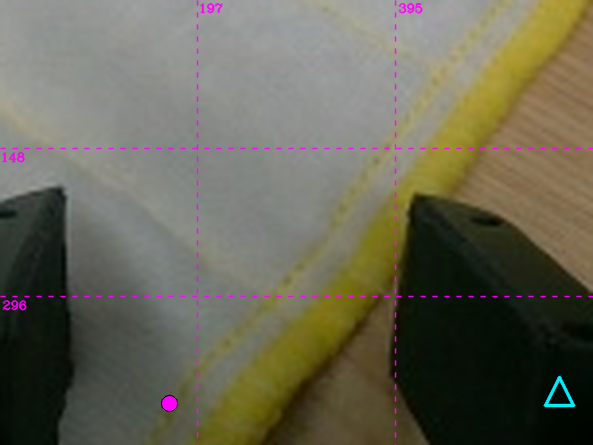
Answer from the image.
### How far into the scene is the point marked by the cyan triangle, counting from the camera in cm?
Around 7.2cm

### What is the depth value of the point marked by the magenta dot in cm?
Around 10.7cm

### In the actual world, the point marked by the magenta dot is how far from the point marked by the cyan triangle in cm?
Around 5.2cm

